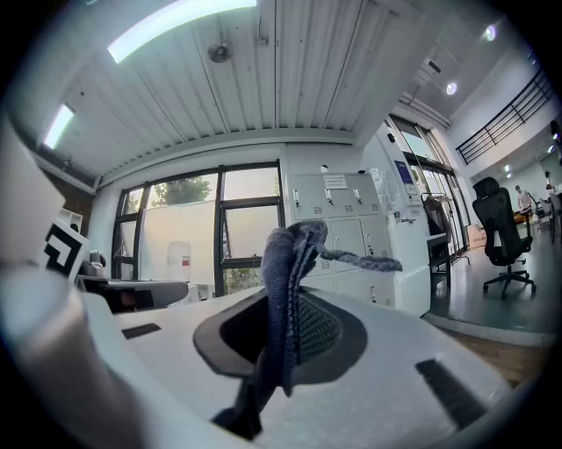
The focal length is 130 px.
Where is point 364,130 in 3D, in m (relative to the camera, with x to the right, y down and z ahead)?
(1.184, -1.299, 1.492)

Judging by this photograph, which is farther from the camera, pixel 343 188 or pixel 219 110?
pixel 219 110

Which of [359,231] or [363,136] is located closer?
[359,231]

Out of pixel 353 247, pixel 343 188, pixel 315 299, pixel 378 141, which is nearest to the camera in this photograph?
pixel 315 299

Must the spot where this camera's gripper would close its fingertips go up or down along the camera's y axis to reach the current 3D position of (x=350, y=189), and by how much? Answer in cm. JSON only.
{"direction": "up", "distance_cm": 34.7}

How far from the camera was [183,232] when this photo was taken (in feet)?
5.82

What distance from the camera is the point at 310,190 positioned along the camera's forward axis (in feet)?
3.74

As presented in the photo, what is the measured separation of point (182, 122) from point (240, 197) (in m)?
1.44

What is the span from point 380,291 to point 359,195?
0.90 metres

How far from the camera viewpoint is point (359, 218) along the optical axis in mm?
1085

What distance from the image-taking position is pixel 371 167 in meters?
1.77

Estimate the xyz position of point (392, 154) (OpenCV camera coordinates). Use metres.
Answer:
(2.026, -1.220, 1.871)

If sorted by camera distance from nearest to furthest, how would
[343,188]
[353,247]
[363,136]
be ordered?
[353,247]
[343,188]
[363,136]

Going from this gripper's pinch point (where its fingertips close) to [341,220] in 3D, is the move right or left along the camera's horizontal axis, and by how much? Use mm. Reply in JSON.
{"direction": "right", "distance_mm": 513}

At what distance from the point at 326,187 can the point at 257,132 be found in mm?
1360

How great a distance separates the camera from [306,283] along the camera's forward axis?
94.3 centimetres

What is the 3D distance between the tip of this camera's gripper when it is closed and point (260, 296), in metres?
0.02

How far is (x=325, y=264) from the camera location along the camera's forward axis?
98.2cm

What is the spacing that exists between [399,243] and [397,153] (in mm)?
2080

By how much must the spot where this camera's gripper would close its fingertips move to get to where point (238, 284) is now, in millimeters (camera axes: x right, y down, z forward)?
(-603, 842, 1600)

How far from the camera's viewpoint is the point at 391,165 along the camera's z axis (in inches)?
71.11

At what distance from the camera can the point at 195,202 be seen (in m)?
1.91

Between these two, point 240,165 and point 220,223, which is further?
point 240,165

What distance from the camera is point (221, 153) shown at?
1760mm

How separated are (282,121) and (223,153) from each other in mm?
981

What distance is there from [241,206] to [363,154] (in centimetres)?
210.7

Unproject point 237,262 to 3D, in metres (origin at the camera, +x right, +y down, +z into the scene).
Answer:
(-0.578, 0.546, 1.637)
